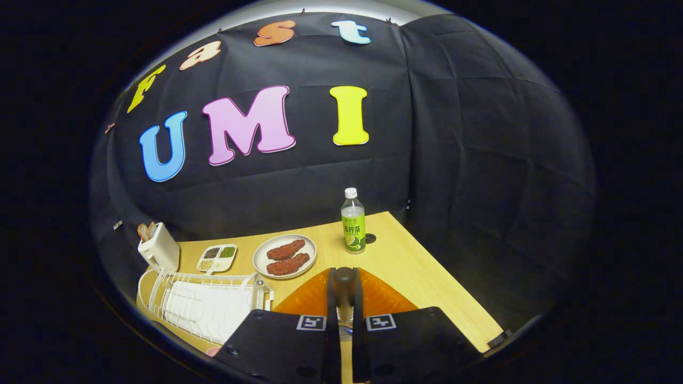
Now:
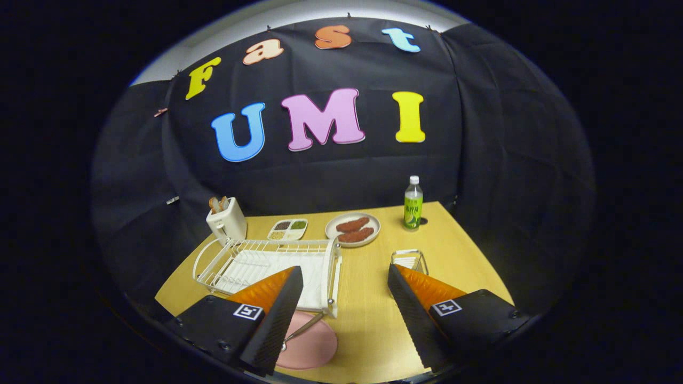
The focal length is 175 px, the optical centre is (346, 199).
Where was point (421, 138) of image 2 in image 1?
[364, 140]
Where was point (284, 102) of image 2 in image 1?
[205, 109]
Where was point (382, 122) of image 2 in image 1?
[317, 123]
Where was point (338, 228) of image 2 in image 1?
[269, 255]
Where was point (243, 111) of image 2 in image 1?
[166, 122]
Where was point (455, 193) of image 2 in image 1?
[408, 198]
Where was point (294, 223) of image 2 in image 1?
[223, 250]
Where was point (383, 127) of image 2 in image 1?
[318, 129]
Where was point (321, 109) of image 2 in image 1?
[245, 113]
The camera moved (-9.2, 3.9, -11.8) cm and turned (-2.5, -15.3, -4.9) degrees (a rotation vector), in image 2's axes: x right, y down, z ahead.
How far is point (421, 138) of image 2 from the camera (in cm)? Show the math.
Same point in image 1: (364, 140)
Lens distortion: too large to triangulate
Estimated depth ≈ 76.0 cm
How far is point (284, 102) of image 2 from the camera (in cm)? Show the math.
Same point in image 1: (205, 109)
Lens distortion: too large to triangulate
Estimated depth ≈ 63.6 cm
